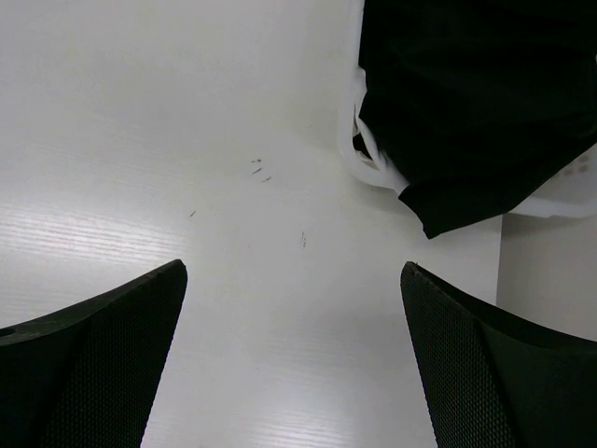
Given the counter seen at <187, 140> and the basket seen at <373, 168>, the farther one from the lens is the counter.
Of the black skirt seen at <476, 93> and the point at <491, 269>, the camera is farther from the point at <491, 269>.
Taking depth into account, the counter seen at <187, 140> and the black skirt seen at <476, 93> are 27.9 cm apart.
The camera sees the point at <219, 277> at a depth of 37.4 cm.
